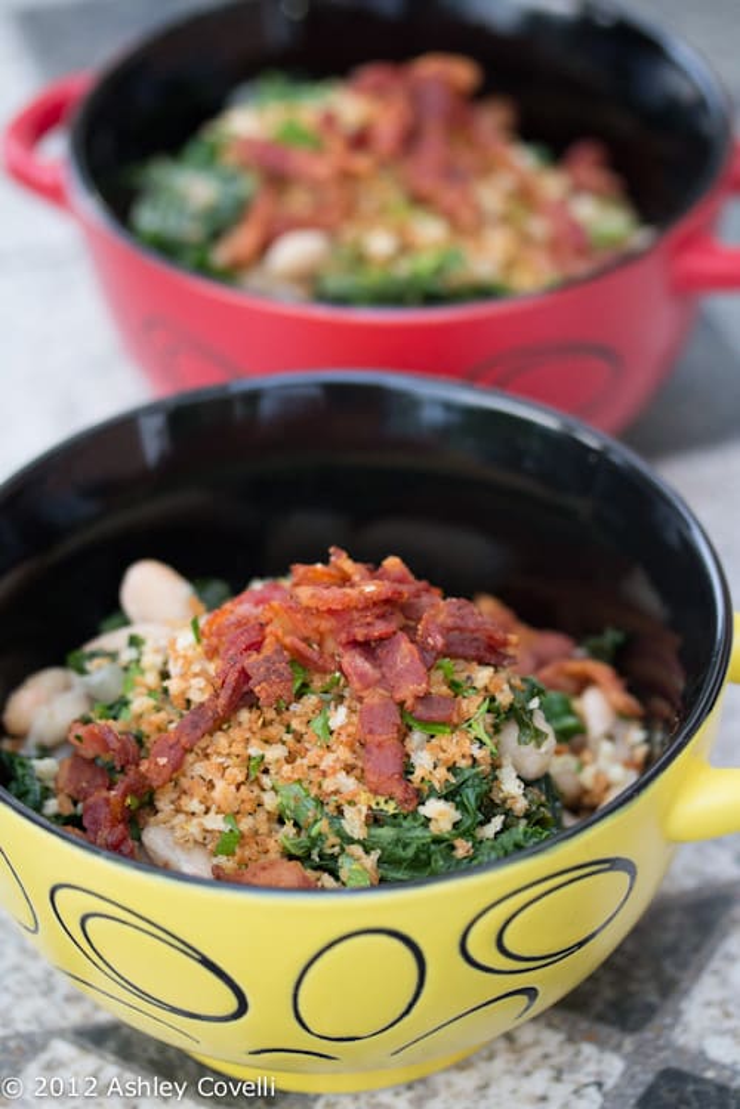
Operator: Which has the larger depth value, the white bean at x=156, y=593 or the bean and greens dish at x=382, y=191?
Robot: The more distant is the bean and greens dish.
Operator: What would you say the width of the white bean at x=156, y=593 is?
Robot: 1.1 centimeters or so.
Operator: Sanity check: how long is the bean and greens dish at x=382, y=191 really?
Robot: It's about 12.5 centimeters long.
